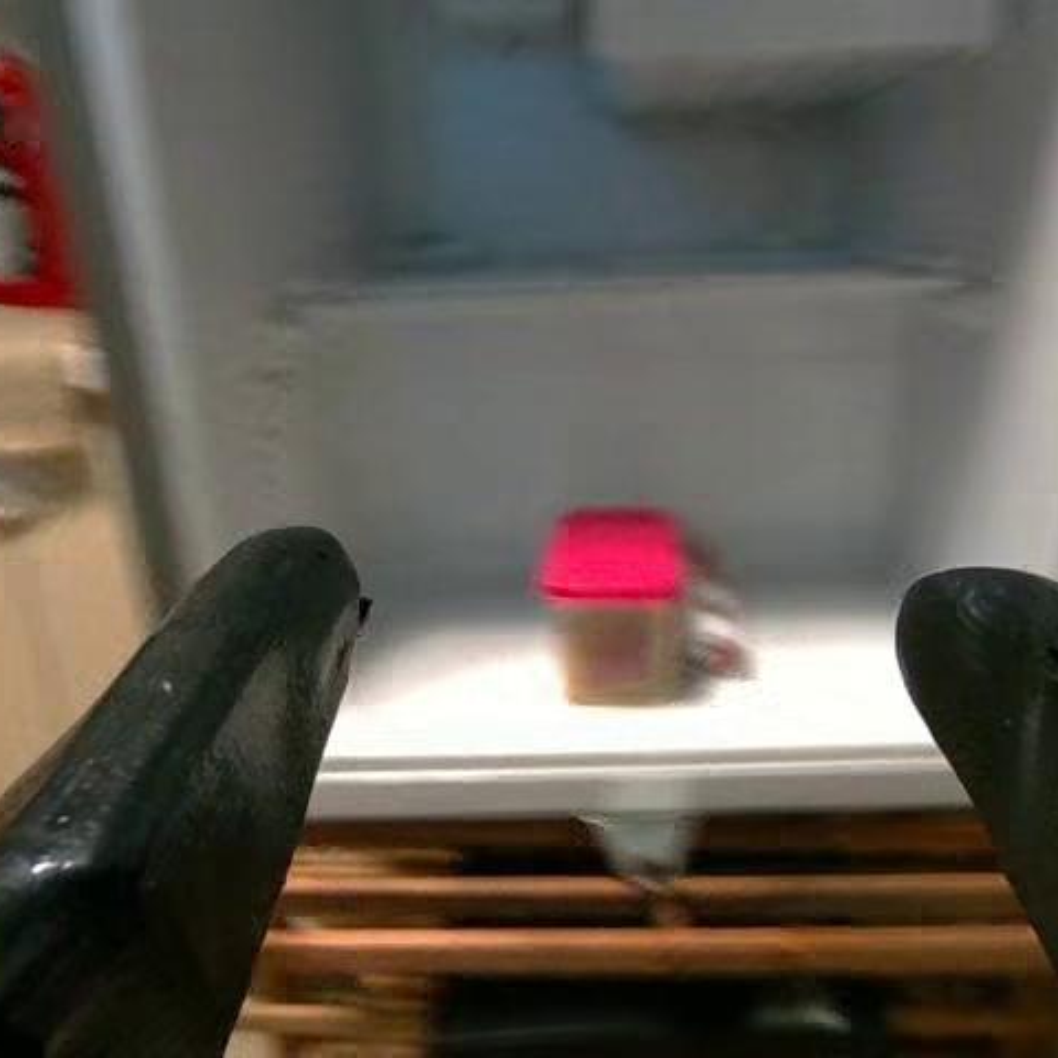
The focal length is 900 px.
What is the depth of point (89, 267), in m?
0.325
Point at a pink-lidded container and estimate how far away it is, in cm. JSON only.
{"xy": [616, 560], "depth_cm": 43.4}
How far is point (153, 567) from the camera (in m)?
0.366
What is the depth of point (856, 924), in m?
0.373
